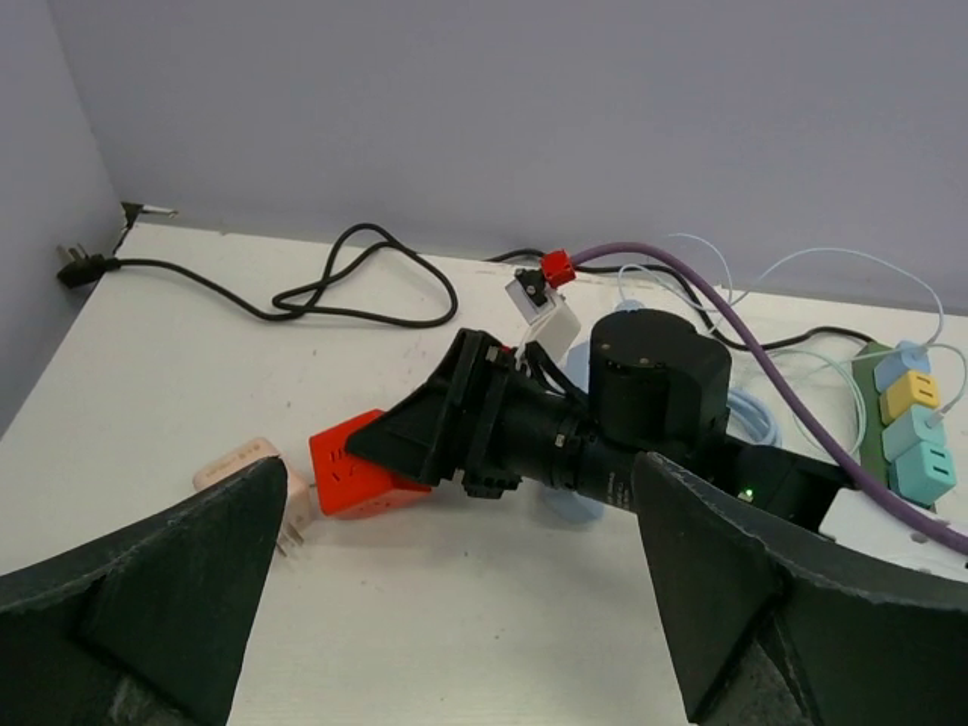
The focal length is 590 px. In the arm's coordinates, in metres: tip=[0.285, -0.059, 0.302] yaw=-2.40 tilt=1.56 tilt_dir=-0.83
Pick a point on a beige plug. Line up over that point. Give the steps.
Beige plug: pixel (297, 515)
Going straight down, the gripper lands at: (411, 711)
Offset right in the picture ~ -0.092 m
Offset up in the picture ~ 0.116 m
Picture right, in the arm's axes = (cos(yaw), sin(yaw)) = (cos(-2.40), sin(-2.40)) = (-0.737, -0.675)
Picture up, in the arm's axes = (-sin(yaw), cos(yaw)) = (0.675, -0.737)
Move = offset right * picture right + offset up * picture up = -0.092 * (-0.737, -0.675) + 0.116 * (0.675, -0.737) = (0.146, -0.023) m
Goal = tip + move = (0.285, -0.059) + (0.146, -0.023) = (0.431, -0.082) m
Length of the move = sqrt(0.146**2 + (-0.023)**2) = 0.148 m
Lined up to begin with (within 0.02 m)? 0.148 >= 0.02, so no
